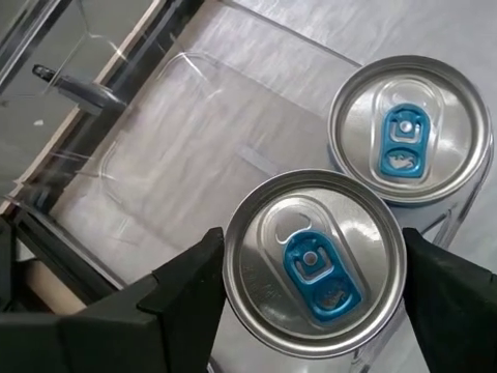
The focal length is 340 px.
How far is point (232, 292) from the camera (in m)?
0.100
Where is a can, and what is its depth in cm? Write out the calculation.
Pixel: (410, 127)
Edges: (344, 84), (476, 171)
Apparent size = sqrt((476 - 344)**2 + (171 - 84)**2) = 158 px
Physical size ~ 5.4 cm
Depth = focal length * physical size / apparent size = 340 * 5.4 / 158 = 11.6 cm
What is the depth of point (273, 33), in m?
0.287
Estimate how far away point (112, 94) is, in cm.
29.2
